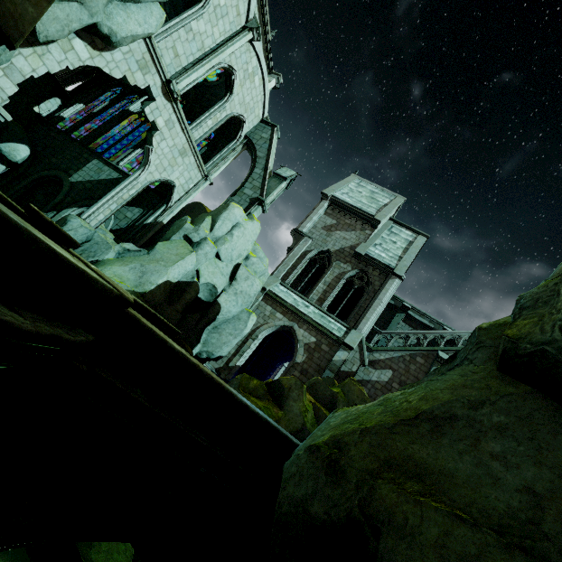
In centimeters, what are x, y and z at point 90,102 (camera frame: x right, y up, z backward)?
(-1624, 1525, -2464)

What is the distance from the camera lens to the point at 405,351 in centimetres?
1895

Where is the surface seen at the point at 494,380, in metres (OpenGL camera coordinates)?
(2.89, -1.35, -3.91)

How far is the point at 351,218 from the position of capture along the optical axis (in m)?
23.2

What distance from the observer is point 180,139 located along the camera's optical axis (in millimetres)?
16191

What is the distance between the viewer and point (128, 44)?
38.9 feet

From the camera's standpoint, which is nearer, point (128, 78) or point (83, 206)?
point (128, 78)

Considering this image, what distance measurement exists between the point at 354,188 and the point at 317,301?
1198 cm

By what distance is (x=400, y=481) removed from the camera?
10.8 feet

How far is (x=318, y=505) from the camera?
10.8ft

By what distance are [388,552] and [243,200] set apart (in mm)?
17171

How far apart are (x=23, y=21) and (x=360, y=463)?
996cm

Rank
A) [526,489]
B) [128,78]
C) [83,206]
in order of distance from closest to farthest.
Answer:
[526,489] → [128,78] → [83,206]

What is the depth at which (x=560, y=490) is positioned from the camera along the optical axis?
2605mm

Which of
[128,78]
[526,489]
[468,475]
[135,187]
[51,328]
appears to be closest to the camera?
[526,489]

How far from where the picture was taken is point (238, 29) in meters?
15.7

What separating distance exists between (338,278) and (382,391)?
26.1ft

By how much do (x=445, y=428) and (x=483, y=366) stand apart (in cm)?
125

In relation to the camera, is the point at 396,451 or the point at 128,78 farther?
the point at 128,78

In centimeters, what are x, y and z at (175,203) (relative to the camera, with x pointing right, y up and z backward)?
(-661, 486, -1813)

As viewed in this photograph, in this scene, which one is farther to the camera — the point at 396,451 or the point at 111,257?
the point at 111,257

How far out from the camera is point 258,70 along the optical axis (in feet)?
60.4

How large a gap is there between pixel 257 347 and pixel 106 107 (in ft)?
78.4
